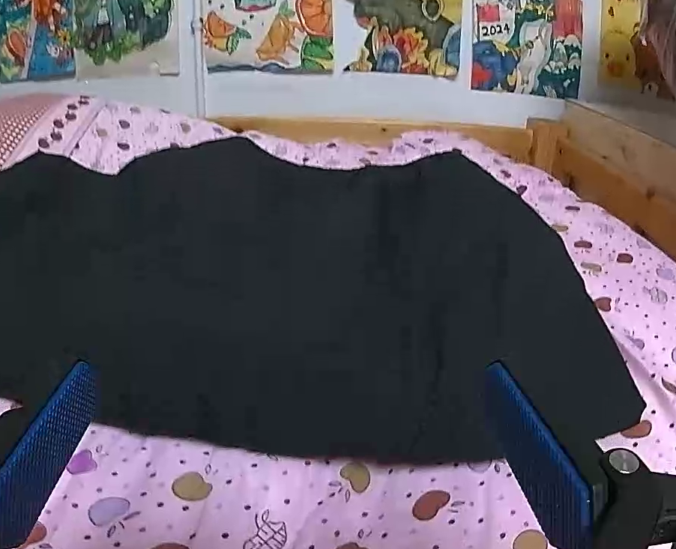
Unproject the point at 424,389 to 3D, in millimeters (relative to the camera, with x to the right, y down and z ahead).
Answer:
(41, 55, 212)

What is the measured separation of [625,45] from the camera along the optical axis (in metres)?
0.79

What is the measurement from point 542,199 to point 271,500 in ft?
1.50

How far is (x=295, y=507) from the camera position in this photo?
20.1cm

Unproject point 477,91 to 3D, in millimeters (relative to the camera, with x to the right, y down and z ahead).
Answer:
(294, -366, 869)

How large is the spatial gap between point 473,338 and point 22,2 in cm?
115.3

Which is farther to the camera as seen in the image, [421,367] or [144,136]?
[144,136]

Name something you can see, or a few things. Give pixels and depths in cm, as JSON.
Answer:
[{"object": "pink bedspread", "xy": [282, 547], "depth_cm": 18.0}, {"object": "black garment", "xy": [252, 308], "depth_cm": 22.4}]

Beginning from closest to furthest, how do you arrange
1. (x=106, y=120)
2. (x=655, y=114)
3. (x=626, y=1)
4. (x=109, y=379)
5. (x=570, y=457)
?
(x=570, y=457) < (x=109, y=379) < (x=106, y=120) < (x=626, y=1) < (x=655, y=114)

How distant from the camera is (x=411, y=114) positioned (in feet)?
2.95

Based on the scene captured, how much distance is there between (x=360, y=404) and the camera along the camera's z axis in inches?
8.19

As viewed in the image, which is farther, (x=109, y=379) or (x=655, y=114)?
(x=655, y=114)

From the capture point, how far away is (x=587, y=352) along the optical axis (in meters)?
0.23

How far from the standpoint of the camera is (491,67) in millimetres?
842

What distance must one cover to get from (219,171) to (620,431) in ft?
1.10

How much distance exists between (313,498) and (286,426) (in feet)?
0.14

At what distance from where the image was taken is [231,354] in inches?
8.29

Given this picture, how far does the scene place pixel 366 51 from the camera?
836 mm
